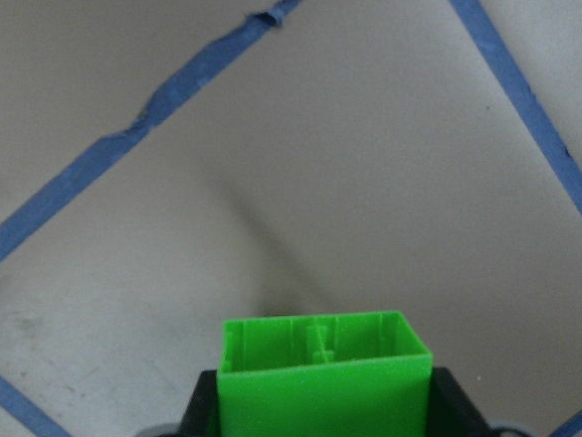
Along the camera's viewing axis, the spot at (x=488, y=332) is 21.3 centimeters out.
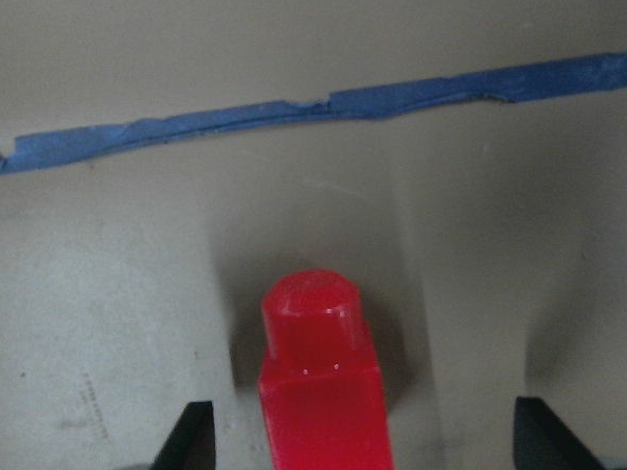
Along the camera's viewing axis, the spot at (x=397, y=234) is 14.7 centimeters out.
